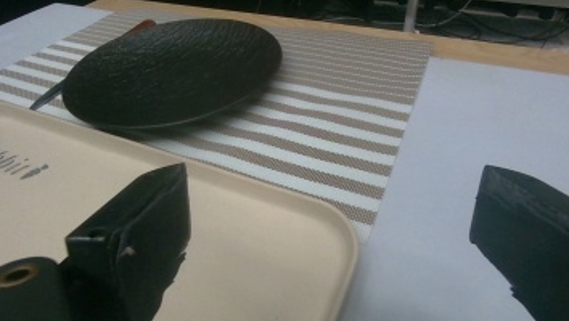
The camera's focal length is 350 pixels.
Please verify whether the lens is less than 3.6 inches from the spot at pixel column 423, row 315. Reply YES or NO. NO
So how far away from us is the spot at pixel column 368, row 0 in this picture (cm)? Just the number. 158.8
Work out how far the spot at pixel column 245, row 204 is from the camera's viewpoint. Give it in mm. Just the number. 234
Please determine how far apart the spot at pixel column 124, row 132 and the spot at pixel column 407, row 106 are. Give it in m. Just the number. 0.246
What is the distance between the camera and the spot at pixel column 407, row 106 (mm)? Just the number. 302
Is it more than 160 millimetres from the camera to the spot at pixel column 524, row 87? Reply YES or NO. YES
